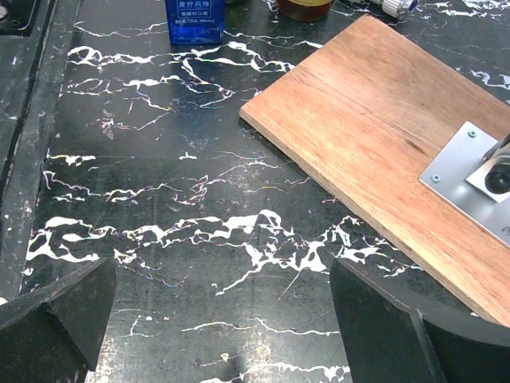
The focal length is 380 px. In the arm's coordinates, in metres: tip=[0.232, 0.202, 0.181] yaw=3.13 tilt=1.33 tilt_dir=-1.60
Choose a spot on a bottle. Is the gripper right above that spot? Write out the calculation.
Bottle: at (207, 19)
Spot straight below the gripper: (204, 335)
Offset right in the picture ≈ -0.004 m
Offset up in the picture ≈ 0.317 m
Picture right, in the arm's axes = (cos(yaw), sin(yaw)) = (cos(3.13), sin(3.13)) = (-1.000, 0.012)
Picture up, in the arm's axes = (-sin(yaw), cos(yaw)) = (-0.012, -1.000)
Move = offset right * picture right + offset up * picture up = -0.004 * (-1.000, 0.012) + 0.317 * (-0.012, -1.000) = (0.000, -0.317) m
Target = tip + move = (0.232, 0.202) + (0.000, -0.317) = (0.232, -0.115) m
Distance to move = sqrt(0.000^2 + (-0.317)^2) = 0.317 m
Lined up (within 0.02 m)? 0.317 >= 0.02, so no
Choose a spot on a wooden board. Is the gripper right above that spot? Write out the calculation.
Wooden board: at (366, 110)
Spot straight below the gripper: (204, 335)
Offset right in the picture ≈ 0.160 m
Offset up in the picture ≈ 0.220 m
Picture right, in the arm's axes = (cos(yaw), sin(yaw)) = (cos(3.13), sin(3.13)) = (-1.000, 0.012)
Picture up, in the arm's axes = (-sin(yaw), cos(yaw)) = (-0.012, -1.000)
Move = offset right * picture right + offset up * picture up = 0.160 * (-1.000, 0.012) + 0.220 * (-0.012, -1.000) = (-0.163, -0.218) m
Target = tip + move = (0.232, 0.202) + (-0.163, -0.218) = (0.069, -0.016) m
Distance to move = sqrt((-0.163)^2 + (-0.218)^2) = 0.272 m
Lined up (within 0.02 m)? 0.272 >= 0.02, so no
